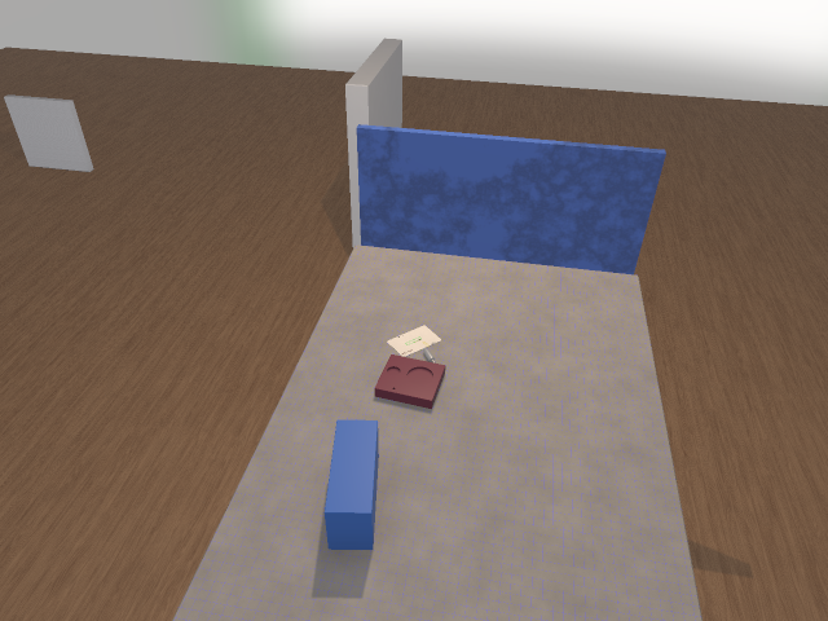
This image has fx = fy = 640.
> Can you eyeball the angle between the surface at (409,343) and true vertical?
~90°.
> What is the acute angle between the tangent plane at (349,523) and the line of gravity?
~0°.
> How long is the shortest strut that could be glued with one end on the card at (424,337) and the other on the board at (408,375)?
~18mm.
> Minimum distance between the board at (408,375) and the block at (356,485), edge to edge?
~118mm.
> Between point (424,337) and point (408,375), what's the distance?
~124mm.
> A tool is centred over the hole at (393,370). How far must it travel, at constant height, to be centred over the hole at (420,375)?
~46mm.
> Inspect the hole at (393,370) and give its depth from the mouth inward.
~5mm.
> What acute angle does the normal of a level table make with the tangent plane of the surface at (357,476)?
~90°.
